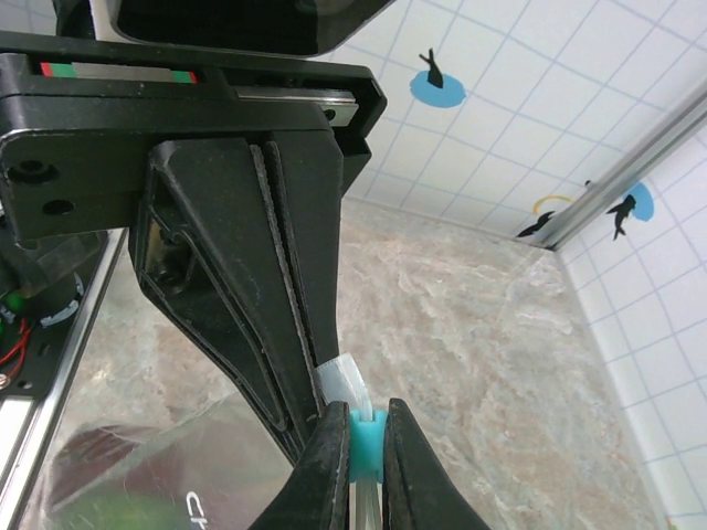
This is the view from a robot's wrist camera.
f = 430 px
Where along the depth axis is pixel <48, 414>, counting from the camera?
38.1 centimetres
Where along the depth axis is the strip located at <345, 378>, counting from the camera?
9.8 centimetres
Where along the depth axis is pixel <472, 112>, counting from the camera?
64.1 centimetres
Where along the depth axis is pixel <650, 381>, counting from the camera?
64.3 centimetres
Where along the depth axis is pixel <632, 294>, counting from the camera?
69.8 centimetres
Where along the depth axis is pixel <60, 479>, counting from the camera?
35.6 centimetres
